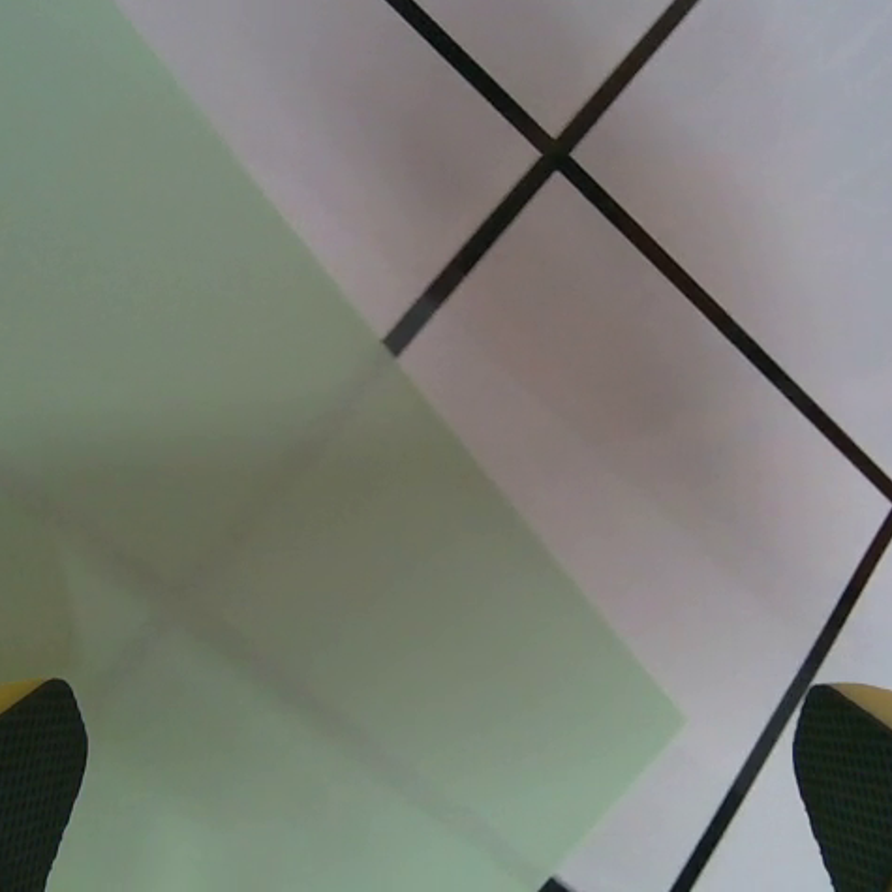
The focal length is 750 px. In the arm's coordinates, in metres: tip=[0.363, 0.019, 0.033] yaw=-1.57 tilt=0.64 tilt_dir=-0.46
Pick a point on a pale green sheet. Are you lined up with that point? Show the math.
Pale green sheet: pixel (113, 399)
Spot straight below the gripper: (389, 677)
Offset right in the picture ≈ -0.042 m
Offset up in the picture ≈ 0.042 m
Picture right, in the arm's axes = (cos(yaw), sin(yaw)) = (cos(-1.57), sin(-1.57)) = (0.001, -1.000)
Picture up, in the arm's axes = (-sin(yaw), cos(yaw)) = (1.000, 0.001)
Move = offset right × picture right + offset up × picture up = -0.042 × (0.001, -1.000) + 0.042 × (1.000, 0.001) = (0.042, 0.042) m
Target = tip + move = (0.363, 0.019) + (0.042, 0.042) = (0.405, 0.061) m
Length of the move = √(0.042² + 0.042²) = 0.059 m
Lined up (within 0.02 m)? 0.059 ≥ 0.02, so no
